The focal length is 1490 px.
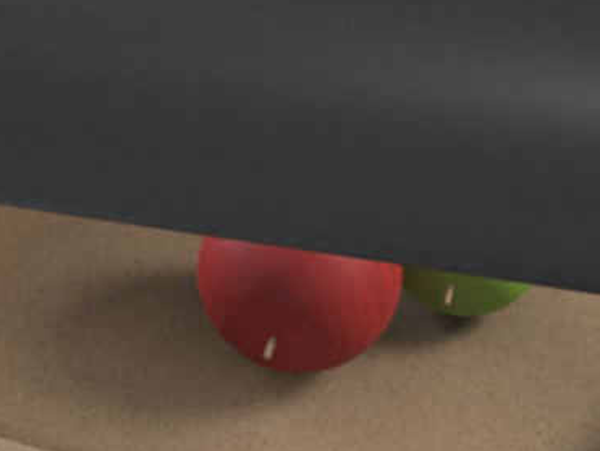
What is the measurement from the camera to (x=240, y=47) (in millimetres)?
246

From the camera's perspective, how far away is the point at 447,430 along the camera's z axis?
0.60 meters

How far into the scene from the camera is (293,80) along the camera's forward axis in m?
0.24

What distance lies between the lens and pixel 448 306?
62.1cm

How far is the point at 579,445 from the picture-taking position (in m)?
0.60

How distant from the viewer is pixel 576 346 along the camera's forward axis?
0.64 m

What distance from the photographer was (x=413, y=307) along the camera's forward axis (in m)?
0.65

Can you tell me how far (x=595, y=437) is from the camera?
60.6cm
